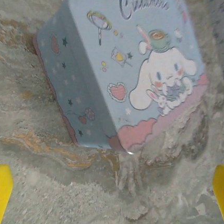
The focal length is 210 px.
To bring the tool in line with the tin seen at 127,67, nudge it right.
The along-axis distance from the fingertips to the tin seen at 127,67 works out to 9.3 cm.
